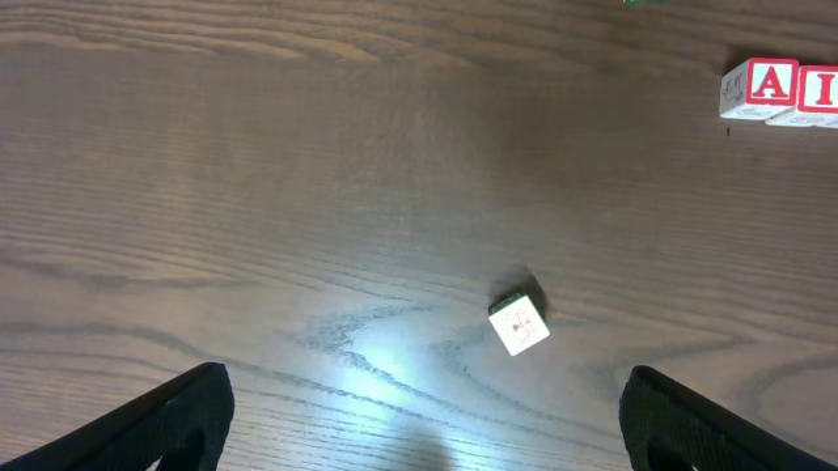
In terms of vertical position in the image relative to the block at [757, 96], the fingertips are further down.
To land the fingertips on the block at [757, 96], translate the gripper 212 millimeters right, 35 millimeters up and 208 millimeters forward.
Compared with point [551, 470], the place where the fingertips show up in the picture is higher.
